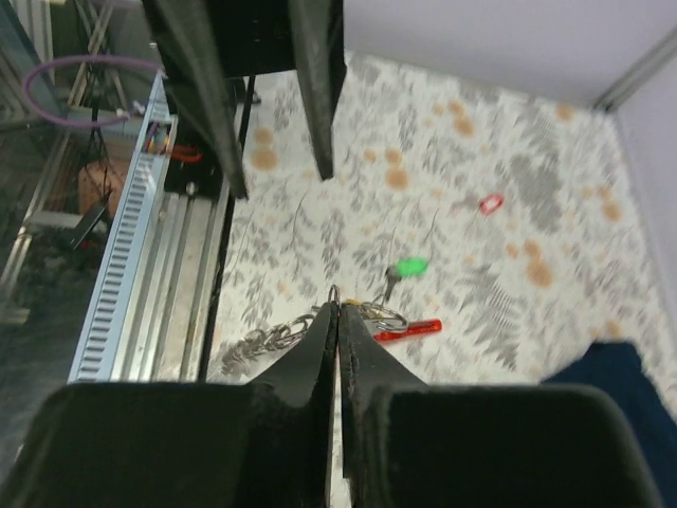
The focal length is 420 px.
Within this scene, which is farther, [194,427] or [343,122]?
[343,122]

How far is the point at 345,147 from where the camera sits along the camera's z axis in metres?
0.64

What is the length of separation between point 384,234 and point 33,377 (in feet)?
1.47

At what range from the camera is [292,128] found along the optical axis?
62.4 centimetres

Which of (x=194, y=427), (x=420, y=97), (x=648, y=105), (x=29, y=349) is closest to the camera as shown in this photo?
(x=194, y=427)

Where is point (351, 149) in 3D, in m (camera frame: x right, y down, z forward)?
(0.015, -0.168, 0.637)

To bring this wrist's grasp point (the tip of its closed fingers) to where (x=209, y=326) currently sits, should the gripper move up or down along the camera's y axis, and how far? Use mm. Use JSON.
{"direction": "down", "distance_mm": 62}

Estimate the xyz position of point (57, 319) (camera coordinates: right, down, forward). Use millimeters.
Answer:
(-314, 67, 452)

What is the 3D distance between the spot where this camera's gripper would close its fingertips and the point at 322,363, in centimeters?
5.9

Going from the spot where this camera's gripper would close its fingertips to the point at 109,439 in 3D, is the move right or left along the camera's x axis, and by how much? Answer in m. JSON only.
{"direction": "left", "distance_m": 0.017}

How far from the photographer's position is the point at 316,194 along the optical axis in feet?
1.95

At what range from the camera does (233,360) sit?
18.97 inches

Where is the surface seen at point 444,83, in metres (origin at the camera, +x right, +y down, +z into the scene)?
(0.185, -0.317, 0.743)

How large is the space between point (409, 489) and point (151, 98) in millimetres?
666

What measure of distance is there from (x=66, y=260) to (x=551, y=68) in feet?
2.91

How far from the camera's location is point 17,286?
0.46 meters

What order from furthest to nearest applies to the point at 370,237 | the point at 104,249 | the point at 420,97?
1. the point at 420,97
2. the point at 370,237
3. the point at 104,249

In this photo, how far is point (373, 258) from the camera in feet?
1.89

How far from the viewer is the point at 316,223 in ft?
1.89

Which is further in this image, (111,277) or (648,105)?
(648,105)

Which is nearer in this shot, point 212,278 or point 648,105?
point 212,278

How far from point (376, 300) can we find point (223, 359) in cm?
20.7

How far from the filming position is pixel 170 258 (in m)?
0.51

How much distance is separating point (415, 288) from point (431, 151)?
0.790ft

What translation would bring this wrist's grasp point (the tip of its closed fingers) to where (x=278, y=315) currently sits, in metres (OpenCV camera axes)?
(-0.078, 0.052, 0.365)

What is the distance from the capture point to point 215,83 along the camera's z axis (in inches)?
5.26

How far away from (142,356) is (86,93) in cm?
51.5
